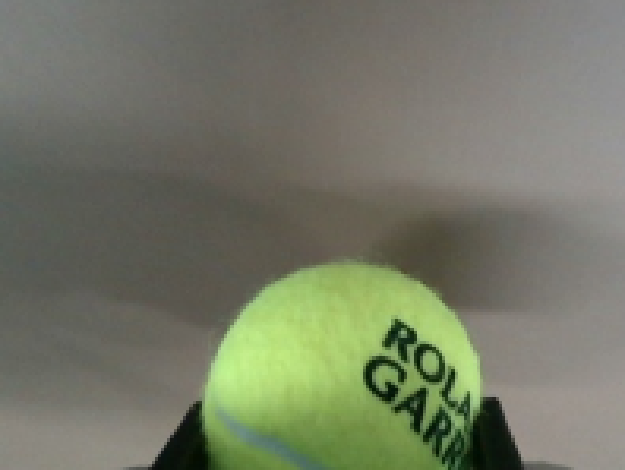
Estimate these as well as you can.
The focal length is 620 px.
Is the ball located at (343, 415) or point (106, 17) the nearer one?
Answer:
The ball located at (343, 415)
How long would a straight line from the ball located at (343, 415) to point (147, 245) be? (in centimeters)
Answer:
10.0 centimetres
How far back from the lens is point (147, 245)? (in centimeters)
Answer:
20.3 centimetres
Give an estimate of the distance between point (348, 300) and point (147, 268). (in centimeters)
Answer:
9.0 centimetres
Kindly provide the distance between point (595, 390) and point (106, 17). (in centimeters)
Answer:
19.0 centimetres
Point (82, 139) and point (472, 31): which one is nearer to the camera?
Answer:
Point (472, 31)
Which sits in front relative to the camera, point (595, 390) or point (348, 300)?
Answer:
Point (348, 300)
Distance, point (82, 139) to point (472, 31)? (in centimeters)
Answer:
11.3 centimetres
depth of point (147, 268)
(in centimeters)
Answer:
20.8 centimetres
